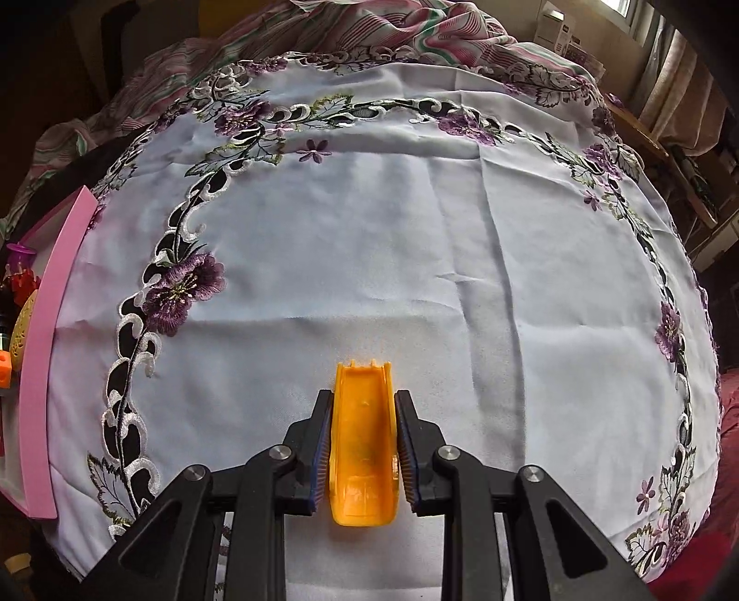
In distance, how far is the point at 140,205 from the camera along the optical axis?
0.176m

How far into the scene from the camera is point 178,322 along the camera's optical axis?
138mm

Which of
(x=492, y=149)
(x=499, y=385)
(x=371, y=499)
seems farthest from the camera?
(x=492, y=149)

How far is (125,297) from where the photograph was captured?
14.2 cm

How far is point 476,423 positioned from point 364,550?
0.263 feet

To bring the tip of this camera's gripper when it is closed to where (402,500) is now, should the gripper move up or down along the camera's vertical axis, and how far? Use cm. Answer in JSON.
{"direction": "down", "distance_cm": 4.3}

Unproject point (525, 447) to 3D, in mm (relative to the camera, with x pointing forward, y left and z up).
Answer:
(116, -82, -63)

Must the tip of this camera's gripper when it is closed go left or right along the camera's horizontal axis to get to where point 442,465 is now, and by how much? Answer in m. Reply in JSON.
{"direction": "right", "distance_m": 0.022}

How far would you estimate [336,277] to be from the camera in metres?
0.151

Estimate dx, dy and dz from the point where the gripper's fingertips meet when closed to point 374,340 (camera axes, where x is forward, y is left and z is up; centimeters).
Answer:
(0.9, -0.4, 2.8)

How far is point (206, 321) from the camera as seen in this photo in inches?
5.49

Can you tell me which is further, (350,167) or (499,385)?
(350,167)

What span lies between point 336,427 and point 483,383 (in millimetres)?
76

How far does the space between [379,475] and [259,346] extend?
0.083 m

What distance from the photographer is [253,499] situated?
0.058 meters

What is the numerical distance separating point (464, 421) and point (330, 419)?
64 millimetres

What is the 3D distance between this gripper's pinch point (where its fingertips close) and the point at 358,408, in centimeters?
2.3

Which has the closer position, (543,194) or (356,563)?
(356,563)

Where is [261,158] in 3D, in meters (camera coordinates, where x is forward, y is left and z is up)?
(0.190, 0.081, 0.132)

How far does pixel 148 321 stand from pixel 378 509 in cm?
16.1

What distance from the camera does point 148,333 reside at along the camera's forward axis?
0.442ft

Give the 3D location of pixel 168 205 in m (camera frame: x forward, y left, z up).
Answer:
(0.174, 0.156, 0.094)

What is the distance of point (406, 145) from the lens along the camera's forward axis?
0.195 metres

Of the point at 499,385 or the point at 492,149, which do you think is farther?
the point at 492,149

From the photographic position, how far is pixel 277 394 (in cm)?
12.6

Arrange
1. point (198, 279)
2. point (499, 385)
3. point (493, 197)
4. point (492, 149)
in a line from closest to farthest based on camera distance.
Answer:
point (499, 385) < point (198, 279) < point (493, 197) < point (492, 149)

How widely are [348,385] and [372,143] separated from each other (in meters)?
0.188
